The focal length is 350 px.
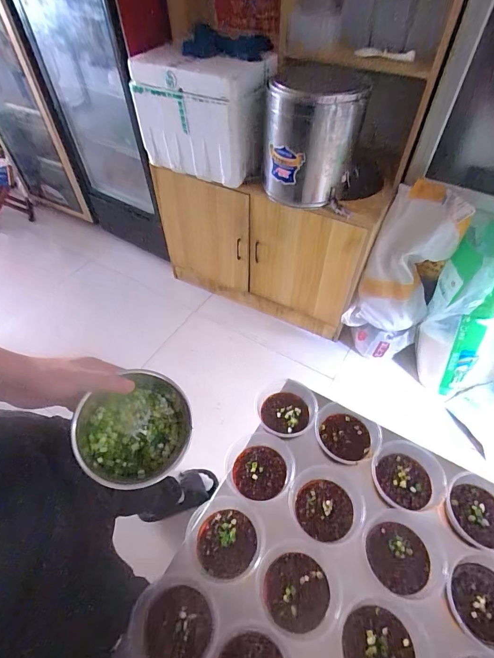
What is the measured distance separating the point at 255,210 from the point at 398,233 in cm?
56.5

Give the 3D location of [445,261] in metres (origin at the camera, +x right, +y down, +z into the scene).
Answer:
(0.791, -0.268, 1.395)

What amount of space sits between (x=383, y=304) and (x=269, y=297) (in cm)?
52.2

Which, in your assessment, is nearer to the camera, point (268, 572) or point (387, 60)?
point (268, 572)

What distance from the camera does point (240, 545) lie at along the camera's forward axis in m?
0.518

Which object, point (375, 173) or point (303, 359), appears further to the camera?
point (303, 359)

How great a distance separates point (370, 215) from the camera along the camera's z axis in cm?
119.2

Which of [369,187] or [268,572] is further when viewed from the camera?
[369,187]

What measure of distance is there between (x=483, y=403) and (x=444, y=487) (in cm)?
113.8

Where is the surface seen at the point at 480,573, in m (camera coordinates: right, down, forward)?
(0.327, 0.343, 0.482)

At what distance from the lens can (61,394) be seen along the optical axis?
0.400 meters

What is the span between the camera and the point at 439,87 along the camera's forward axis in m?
1.106

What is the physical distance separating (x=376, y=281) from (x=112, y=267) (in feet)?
4.706

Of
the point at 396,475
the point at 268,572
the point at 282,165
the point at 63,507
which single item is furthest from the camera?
the point at 282,165

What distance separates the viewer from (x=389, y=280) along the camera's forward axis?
144.5 cm

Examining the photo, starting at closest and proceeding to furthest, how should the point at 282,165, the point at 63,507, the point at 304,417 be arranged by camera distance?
the point at 63,507 < the point at 304,417 < the point at 282,165

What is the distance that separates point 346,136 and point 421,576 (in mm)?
1112

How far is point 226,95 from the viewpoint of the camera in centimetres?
96.7

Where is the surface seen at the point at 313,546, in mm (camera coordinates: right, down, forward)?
(95, 310, 494)

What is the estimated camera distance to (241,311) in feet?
6.068

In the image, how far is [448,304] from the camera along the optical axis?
1.315m

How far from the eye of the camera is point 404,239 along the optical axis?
4.434ft

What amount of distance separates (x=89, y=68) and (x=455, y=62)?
123.6 cm
